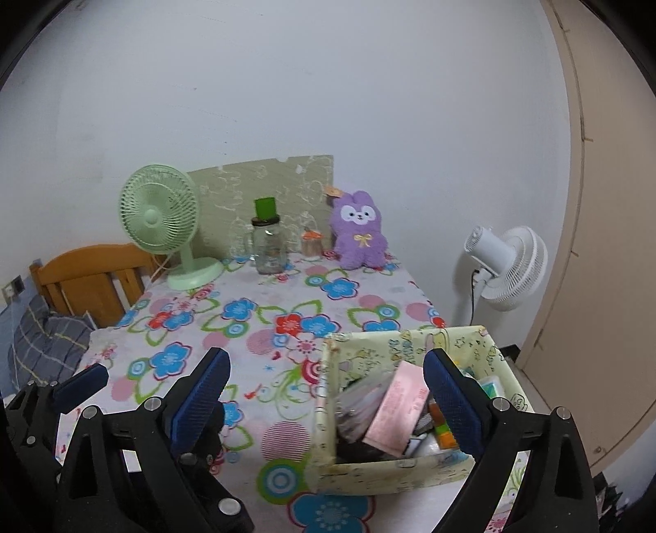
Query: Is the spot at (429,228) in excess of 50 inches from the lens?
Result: Nope.
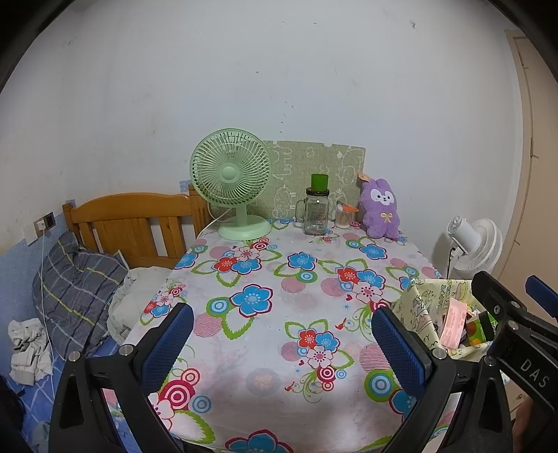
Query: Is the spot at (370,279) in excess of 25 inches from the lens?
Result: Nope.
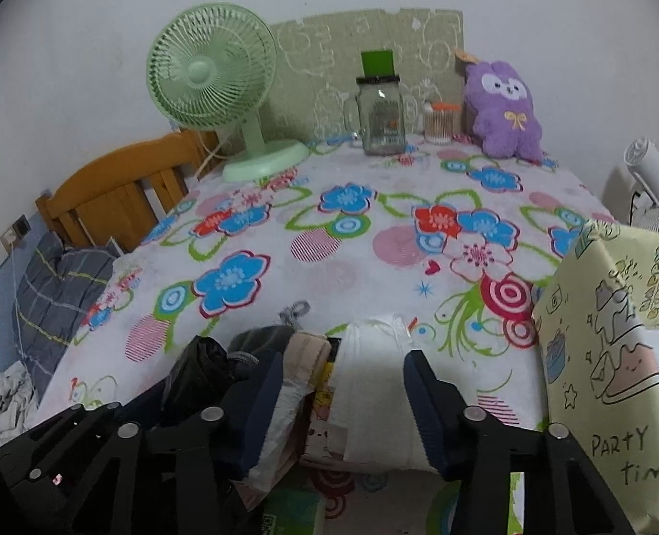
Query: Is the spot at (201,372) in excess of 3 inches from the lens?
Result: Yep.
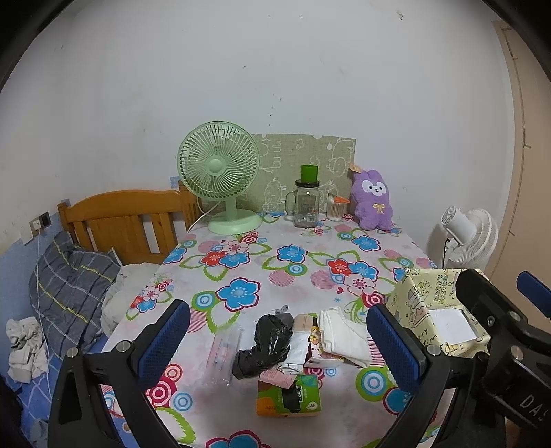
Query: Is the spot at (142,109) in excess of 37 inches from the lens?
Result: Nope.
